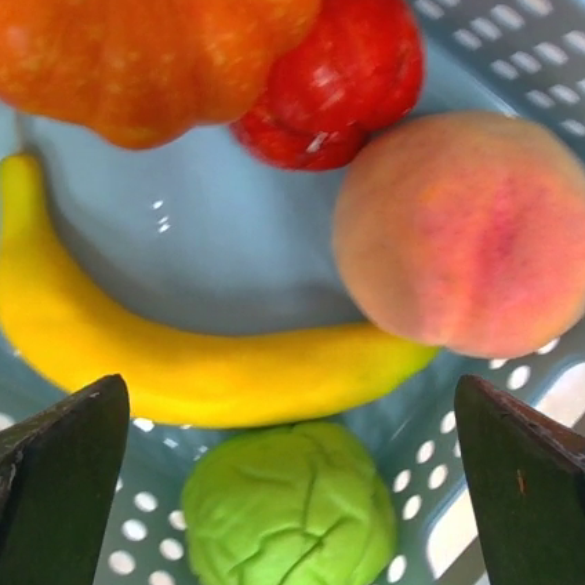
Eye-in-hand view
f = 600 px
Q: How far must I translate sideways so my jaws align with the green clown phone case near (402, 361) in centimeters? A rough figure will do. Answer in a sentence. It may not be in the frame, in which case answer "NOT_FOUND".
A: NOT_FOUND
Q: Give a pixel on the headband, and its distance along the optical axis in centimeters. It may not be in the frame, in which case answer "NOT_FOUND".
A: NOT_FOUND
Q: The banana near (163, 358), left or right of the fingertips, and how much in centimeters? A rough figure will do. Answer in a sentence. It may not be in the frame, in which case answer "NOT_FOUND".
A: The side offset from the fingertips to the banana near (163, 358) works out to 4 centimetres left.
